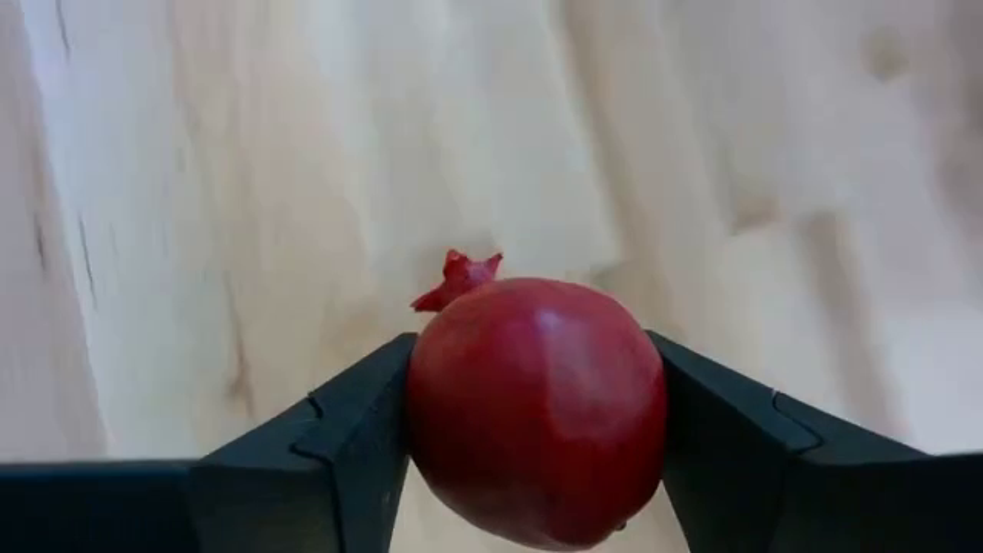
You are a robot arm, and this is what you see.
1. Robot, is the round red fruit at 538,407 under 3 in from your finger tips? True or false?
True
